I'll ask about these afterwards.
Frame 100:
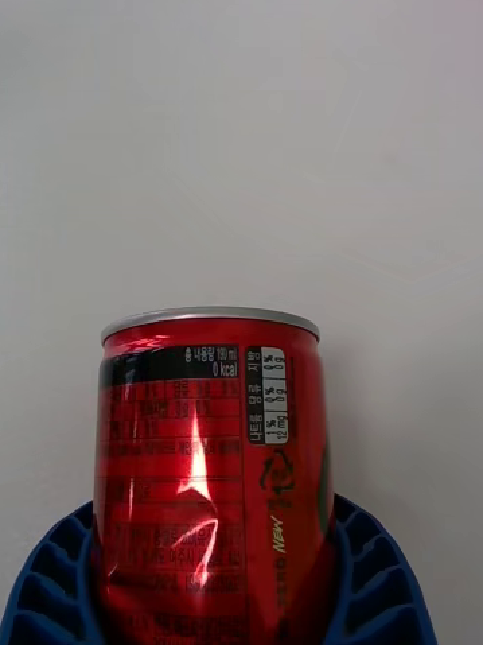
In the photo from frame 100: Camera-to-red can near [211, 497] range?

approx. 10.1 centimeters

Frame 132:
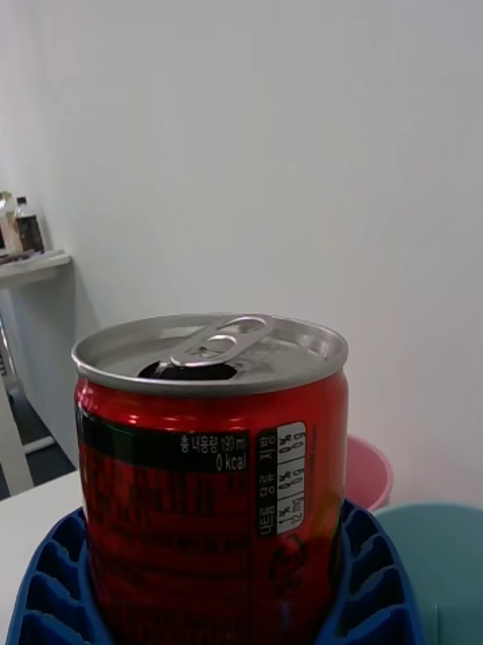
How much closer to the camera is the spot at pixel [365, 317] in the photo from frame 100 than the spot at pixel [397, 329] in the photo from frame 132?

41.7 centimeters

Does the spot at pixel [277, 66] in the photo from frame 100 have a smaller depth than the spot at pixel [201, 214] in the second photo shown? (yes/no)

yes

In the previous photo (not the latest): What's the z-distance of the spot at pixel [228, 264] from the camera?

approx. 17.9 centimeters

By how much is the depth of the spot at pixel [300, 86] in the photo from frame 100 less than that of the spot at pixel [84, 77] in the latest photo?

91.1 centimeters

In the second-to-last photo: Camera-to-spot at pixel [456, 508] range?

approx. 14.4 centimeters

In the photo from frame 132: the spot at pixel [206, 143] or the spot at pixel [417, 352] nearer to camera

the spot at pixel [417, 352]

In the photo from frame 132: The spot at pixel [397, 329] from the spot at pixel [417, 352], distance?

approx. 3.3 centimeters

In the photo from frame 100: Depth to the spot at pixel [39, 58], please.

approx. 22.6 centimeters

